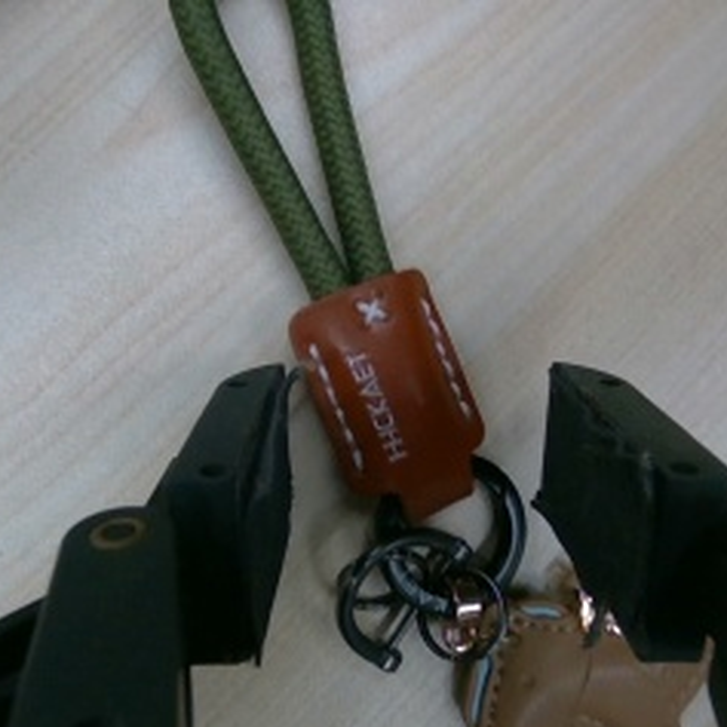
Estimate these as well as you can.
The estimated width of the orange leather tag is 2 cm.
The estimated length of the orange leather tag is 4 cm.
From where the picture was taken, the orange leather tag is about 10 cm away.
